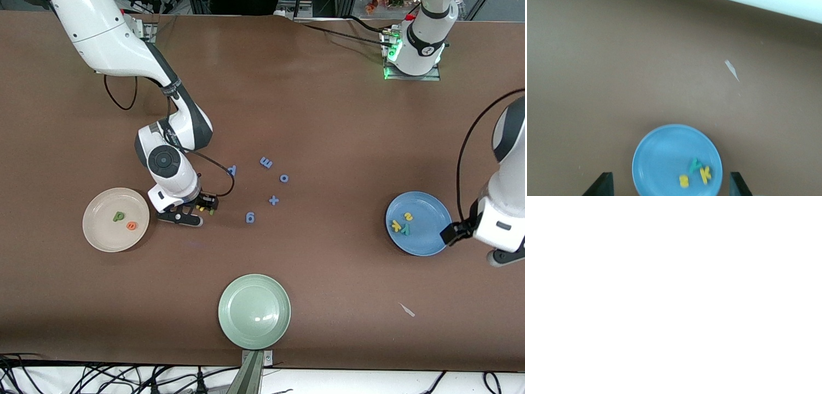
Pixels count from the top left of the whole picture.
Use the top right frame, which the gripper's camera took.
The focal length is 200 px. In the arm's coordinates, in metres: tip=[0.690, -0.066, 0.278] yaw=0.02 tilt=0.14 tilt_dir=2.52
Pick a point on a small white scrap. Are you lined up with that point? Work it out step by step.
Small white scrap: at (732, 70)
Spot straight below the gripper: (693, 130)
Error right in the picture ~ 0.088 m
Error up in the picture ~ 0.129 m
Picture right, in the arm's axes = (cos(yaw), sin(yaw)) = (cos(0.02), sin(0.02)) = (1.000, 0.020)
Picture up, in the arm's axes = (-sin(yaw), cos(yaw)) = (-0.020, 1.000)
Move = error right * picture right + error up * picture up = 0.088 * (1.000, 0.020) + 0.129 * (-0.020, 1.000) = (0.085, 0.131) m
New position = tip + move = (0.690, -0.066) + (0.085, 0.131) = (0.775, 0.065) m
Distance to move = sqrt(0.085**2 + 0.131**2) = 0.156 m
Lined up (within 0.02 m)? 0.156 >= 0.02, so no
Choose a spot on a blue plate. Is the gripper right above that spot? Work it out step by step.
Blue plate: at (663, 170)
Spot straight below the gripper: (693, 130)
Error right in the picture ~ -0.073 m
Error up in the picture ~ -0.095 m
Picture right, in the arm's axes = (cos(yaw), sin(yaw)) = (cos(0.02), sin(0.02)) = (1.000, 0.020)
Picture up, in the arm's axes = (-sin(yaw), cos(yaw)) = (-0.020, 1.000)
Move = error right * picture right + error up * picture up = -0.073 * (1.000, 0.020) + (-0.095) * (-0.020, 1.000) = (-0.071, -0.096) m
New position = tip + move = (0.690, -0.066) + (-0.071, -0.096) = (0.619, -0.162) m
Distance to move = sqrt((-0.071)**2 + (-0.096)**2) = 0.119 m
Lined up (within 0.02 m)? 0.119 >= 0.02, so no
